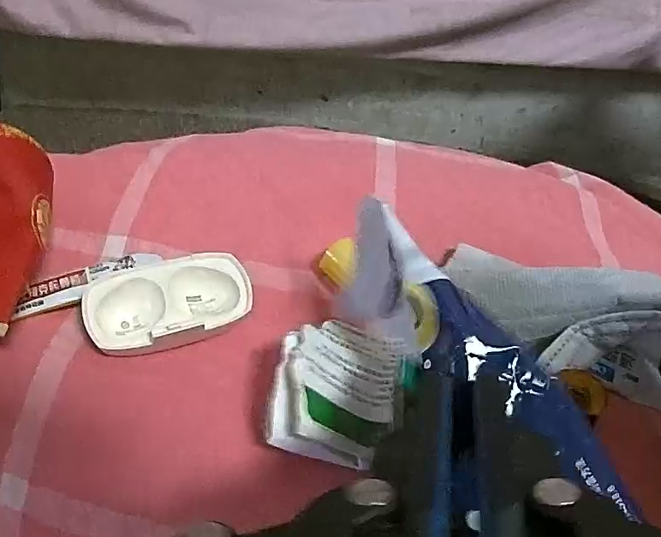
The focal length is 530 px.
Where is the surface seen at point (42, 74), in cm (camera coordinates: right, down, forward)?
(-68.0, -41.7, 101.1)

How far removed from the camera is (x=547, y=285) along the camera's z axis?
171mm

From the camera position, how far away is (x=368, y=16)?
83.3cm

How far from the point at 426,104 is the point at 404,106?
47 millimetres

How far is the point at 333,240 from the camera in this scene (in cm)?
21.0

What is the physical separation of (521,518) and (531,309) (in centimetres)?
11.2

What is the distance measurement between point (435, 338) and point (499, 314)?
0.06 metres

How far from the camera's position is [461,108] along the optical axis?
104.9 centimetres

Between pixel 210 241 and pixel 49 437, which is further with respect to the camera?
pixel 210 241

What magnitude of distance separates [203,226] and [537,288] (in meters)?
0.13

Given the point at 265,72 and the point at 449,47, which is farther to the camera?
the point at 265,72

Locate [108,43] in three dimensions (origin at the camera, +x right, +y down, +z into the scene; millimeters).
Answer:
(-488, -451, 961)

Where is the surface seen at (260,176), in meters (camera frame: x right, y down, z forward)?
(-0.032, -0.040, 0.230)

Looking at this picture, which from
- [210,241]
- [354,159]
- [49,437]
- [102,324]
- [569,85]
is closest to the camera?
[49,437]

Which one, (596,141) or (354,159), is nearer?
(354,159)

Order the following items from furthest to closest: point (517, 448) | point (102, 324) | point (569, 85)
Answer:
point (569, 85) > point (102, 324) > point (517, 448)

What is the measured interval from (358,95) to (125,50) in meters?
0.51

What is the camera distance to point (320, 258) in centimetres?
20.3

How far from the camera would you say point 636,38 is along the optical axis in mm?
808

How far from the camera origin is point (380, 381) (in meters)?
0.15

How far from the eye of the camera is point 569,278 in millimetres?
168

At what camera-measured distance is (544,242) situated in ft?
0.73

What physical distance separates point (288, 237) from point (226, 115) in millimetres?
968
